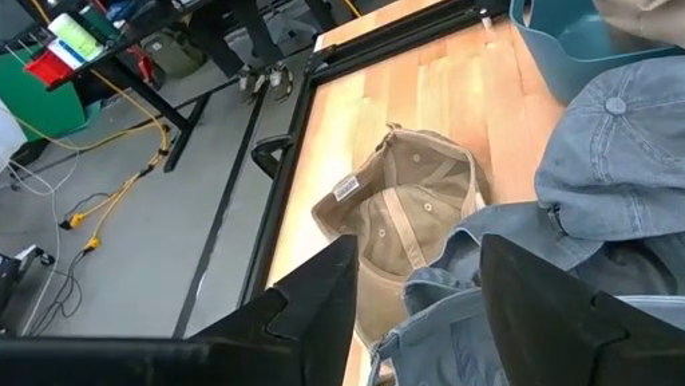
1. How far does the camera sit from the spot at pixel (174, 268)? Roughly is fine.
About 2.3 meters.
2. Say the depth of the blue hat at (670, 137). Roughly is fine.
About 0.3 meters.
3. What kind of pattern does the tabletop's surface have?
Light wood grain
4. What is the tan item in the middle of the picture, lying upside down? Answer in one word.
Cap
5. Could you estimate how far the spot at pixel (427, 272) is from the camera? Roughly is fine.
About 0.3 meters.
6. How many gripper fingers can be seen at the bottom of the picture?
There are two gripper fingers.
